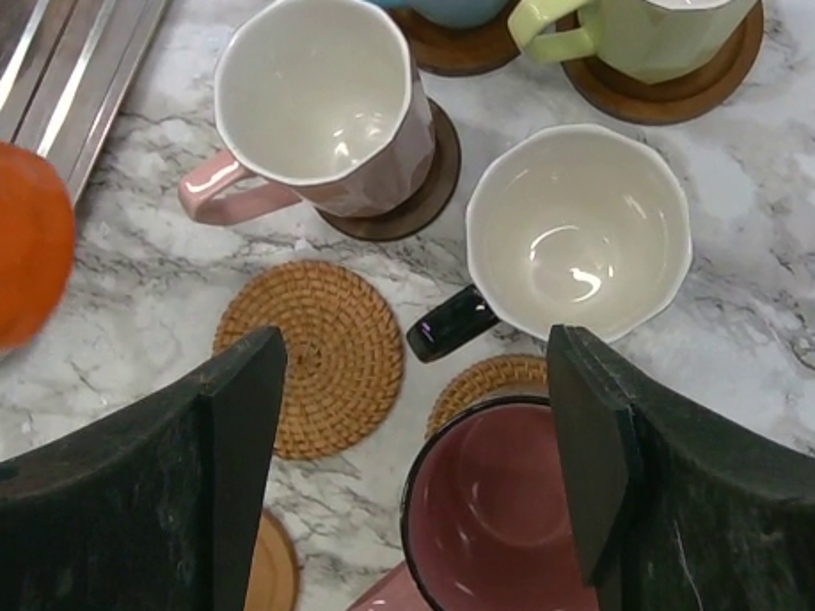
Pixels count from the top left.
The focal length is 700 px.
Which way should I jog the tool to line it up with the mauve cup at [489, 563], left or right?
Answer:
right
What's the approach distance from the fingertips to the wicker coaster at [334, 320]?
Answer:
5 inches
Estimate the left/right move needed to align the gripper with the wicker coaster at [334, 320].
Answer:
left 2 inches
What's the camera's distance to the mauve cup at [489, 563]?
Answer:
12 inches
